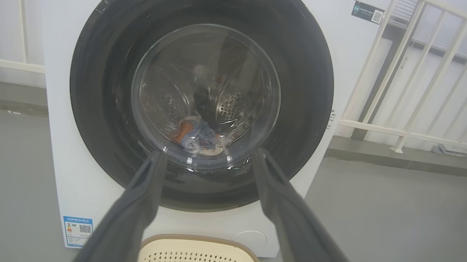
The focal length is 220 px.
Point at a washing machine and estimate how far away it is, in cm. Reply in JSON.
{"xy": [208, 47], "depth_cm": 40.9}
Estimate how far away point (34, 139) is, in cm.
97.0
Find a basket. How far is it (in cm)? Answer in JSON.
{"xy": [185, 259], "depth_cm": 54.7}
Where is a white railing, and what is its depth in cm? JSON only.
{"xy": [427, 136], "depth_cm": 145.0}
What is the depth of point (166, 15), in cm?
34.7
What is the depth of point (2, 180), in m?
0.726
